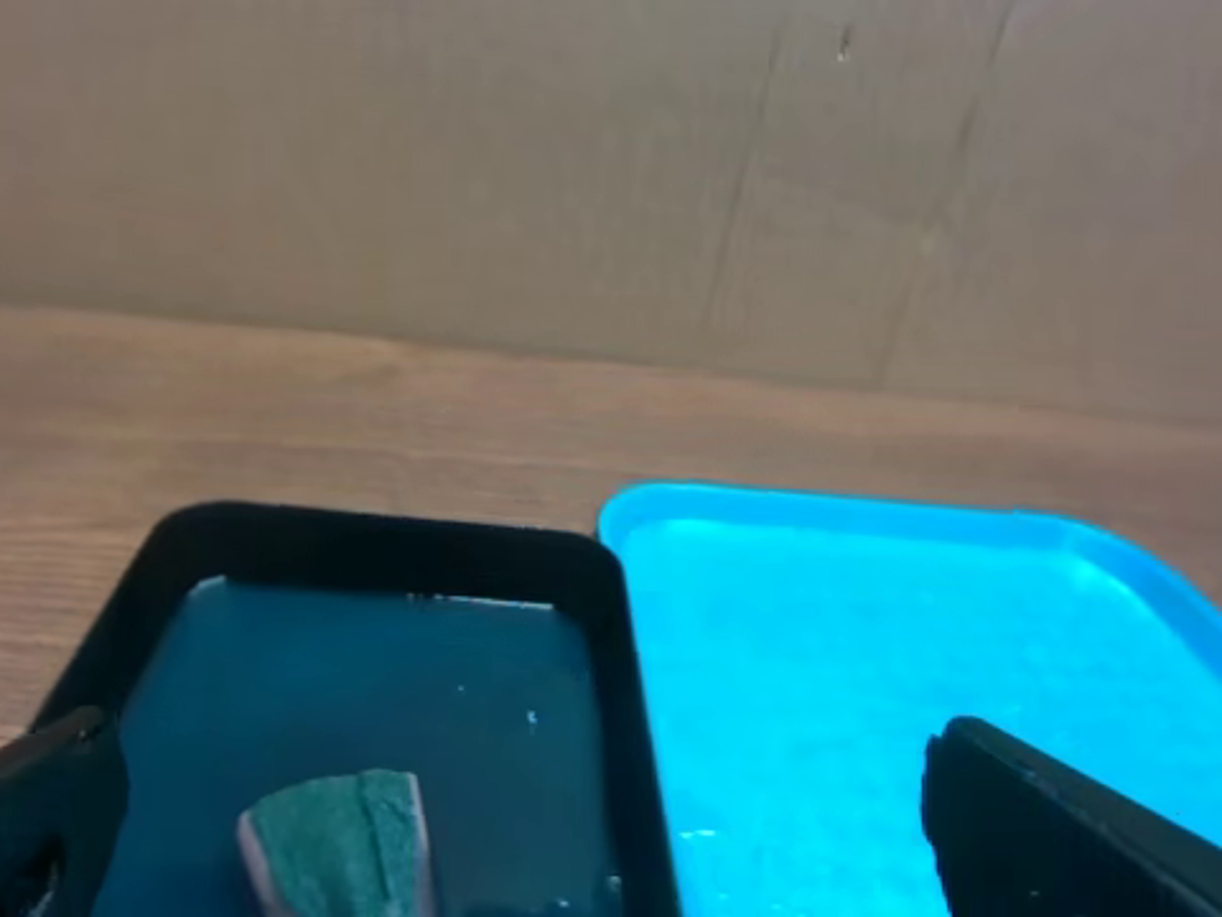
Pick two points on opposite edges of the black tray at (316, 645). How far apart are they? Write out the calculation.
Physical size ≈ 19.0 cm
Edge pixels: (44, 710), (642, 710)
Size in pixels = 642 - 44 = 598 px
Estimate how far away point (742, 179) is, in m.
0.559
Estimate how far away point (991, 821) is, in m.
0.083
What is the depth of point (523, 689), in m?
0.319
